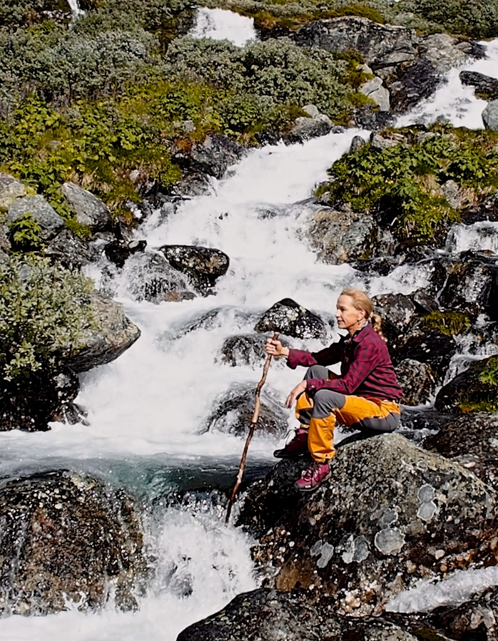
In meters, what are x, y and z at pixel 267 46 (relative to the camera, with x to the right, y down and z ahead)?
(0.87, -12.87, 27.50)

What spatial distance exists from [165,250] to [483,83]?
2091 centimetres

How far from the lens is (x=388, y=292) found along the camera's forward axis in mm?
14836

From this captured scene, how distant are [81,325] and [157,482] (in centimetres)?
307

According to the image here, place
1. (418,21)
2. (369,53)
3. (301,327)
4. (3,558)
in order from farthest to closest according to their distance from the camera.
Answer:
1. (418,21)
2. (369,53)
3. (301,327)
4. (3,558)

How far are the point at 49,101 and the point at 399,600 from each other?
68.8ft

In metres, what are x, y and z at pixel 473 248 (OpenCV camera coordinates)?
(6.23, -2.01, 16.30)

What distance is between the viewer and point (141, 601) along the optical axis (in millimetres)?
6090

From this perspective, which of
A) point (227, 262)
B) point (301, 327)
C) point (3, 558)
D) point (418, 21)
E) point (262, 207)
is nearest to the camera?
point (3, 558)

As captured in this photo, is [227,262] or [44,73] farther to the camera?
[44,73]

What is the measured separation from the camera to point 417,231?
16.8 meters

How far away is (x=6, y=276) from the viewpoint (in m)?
8.93

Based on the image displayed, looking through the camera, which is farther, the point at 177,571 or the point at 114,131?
the point at 114,131

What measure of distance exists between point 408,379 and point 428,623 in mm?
6407

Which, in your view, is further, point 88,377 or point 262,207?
point 262,207

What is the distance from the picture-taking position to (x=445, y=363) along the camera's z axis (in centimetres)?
1191

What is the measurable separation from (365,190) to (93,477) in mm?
13866

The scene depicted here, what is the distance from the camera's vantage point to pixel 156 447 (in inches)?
351

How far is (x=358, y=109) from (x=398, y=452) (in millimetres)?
23094

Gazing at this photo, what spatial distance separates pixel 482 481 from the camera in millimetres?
6184

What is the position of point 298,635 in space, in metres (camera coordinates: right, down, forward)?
(0.38, 2.40, 4.47)

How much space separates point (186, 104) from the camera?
72.2ft

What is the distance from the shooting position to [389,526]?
5.66 meters
